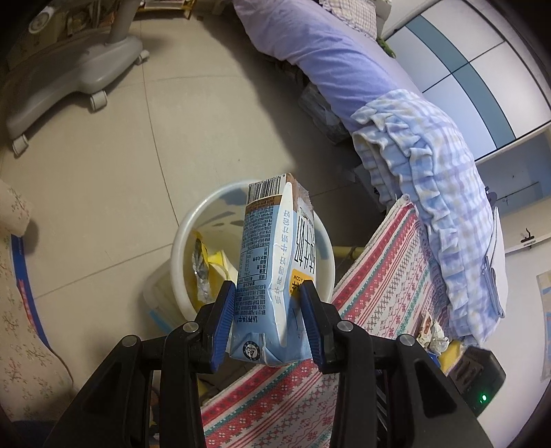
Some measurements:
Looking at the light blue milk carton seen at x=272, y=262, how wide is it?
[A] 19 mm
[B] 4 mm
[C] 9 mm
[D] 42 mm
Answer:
D
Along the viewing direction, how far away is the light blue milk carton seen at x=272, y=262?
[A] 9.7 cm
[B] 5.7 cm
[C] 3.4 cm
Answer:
A
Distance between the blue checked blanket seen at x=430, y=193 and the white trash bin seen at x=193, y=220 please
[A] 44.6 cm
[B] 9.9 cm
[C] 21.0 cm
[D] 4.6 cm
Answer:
A
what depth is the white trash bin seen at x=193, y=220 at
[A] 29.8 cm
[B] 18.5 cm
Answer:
B
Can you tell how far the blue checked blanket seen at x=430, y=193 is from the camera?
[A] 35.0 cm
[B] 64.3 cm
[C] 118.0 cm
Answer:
A
